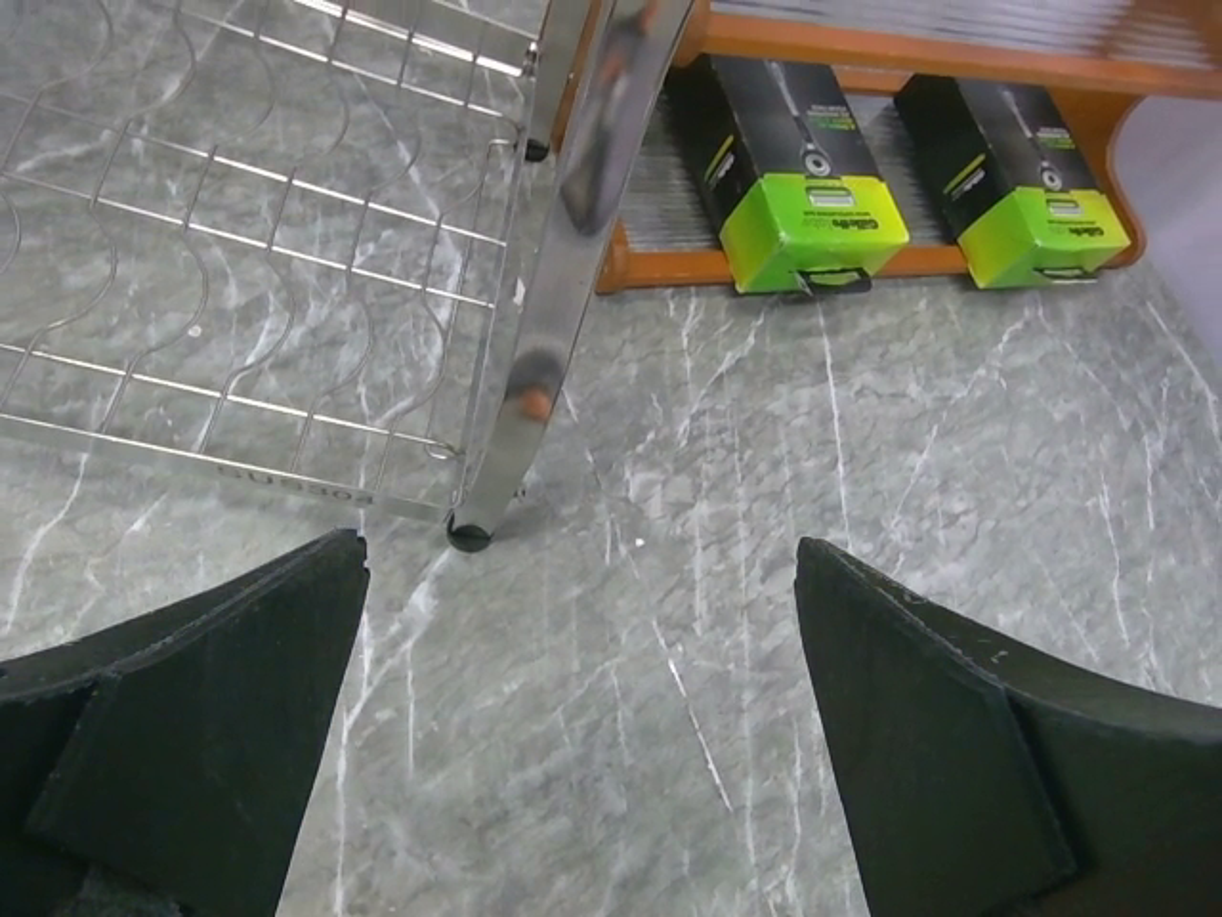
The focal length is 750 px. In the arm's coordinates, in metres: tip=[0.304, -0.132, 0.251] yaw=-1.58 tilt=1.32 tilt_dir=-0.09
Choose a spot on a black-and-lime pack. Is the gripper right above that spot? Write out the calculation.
Black-and-lime pack: pixel (804, 211)
Going straight down, the gripper lands at: (437, 692)
Gap right in the image ≈ 0.172 m
Gap up in the image ≈ 0.274 m
Image right, in the arm's axes = (cos(yaw), sin(yaw)) = (cos(-1.58), sin(-1.58)) = (-0.009, -1.000)
Image up, in the arm's axes = (-sin(yaw), cos(yaw)) = (1.000, -0.009)
Move = gap right × image right + gap up × image up = 0.172 × (-0.009, -1.000) + 0.274 × (1.000, -0.009) = (0.272, -0.174) m
Goal = tip + move = (0.304, -0.132) + (0.272, -0.174) = (0.576, -0.306) m
Length of the move = √(0.272² + (-0.174)²) = 0.323 m
Lined up (within 0.02 m)? 0.323 ≥ 0.02, so no
